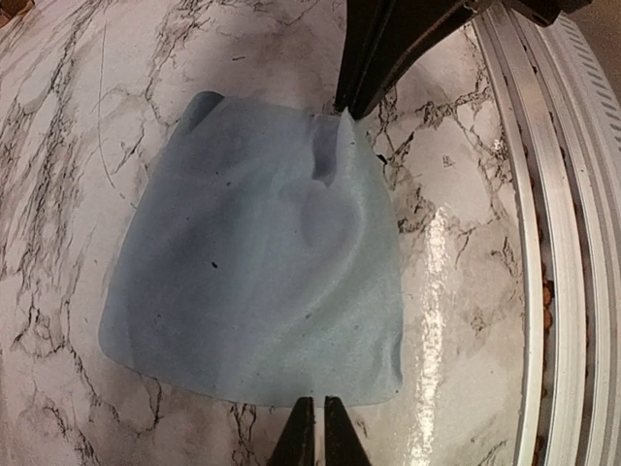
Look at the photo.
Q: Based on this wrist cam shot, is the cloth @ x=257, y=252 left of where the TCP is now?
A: yes
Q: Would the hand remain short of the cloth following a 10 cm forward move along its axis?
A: no
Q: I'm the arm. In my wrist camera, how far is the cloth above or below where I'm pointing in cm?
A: 2.7 cm up
